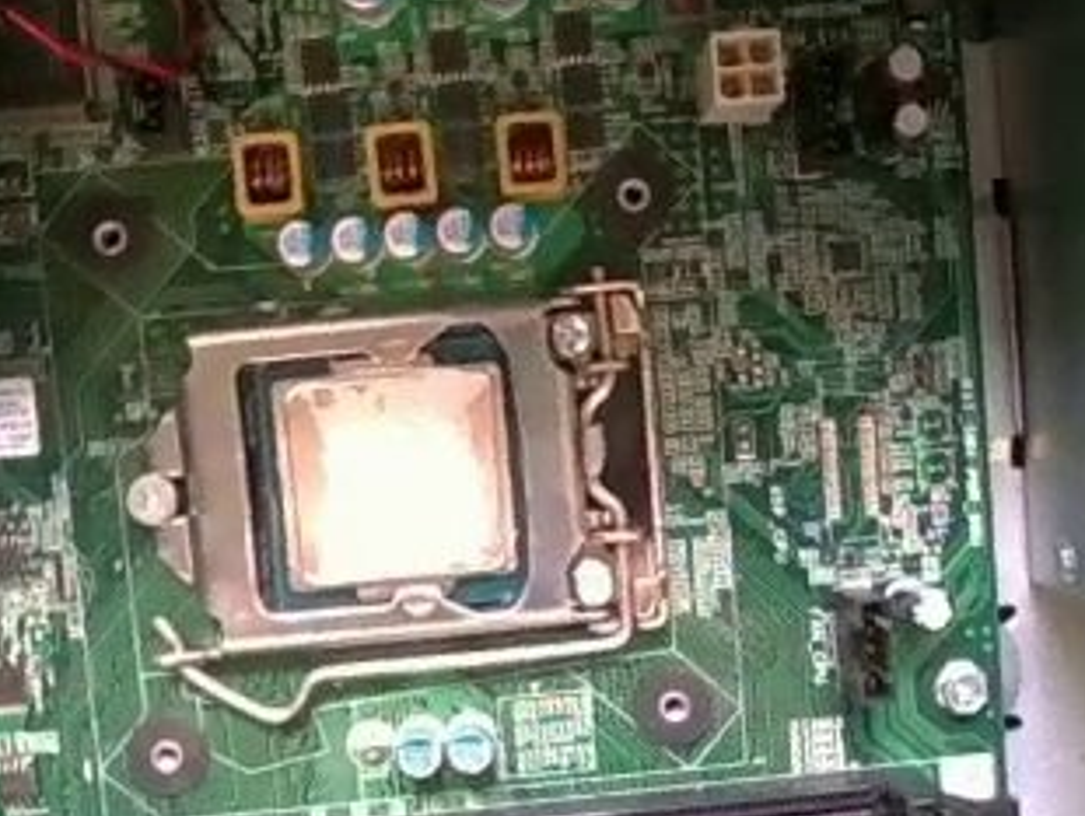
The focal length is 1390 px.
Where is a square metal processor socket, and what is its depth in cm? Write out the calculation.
Location: (390, 446)
Edge pixels: (283, 483), (510, 465)
Apparent size = sqrt((510 - 283)**2 + (483 - 465)**2) = 228 px
True size ~ 3.2 cm
Distance = focal length * true size / apparent size = 1390 * 3.2 / 228 = 19.5 cm
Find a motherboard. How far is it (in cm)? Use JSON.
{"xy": [250, 218], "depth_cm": 19.5}
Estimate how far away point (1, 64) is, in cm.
19.3
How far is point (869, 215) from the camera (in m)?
0.202
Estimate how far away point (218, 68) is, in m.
0.196
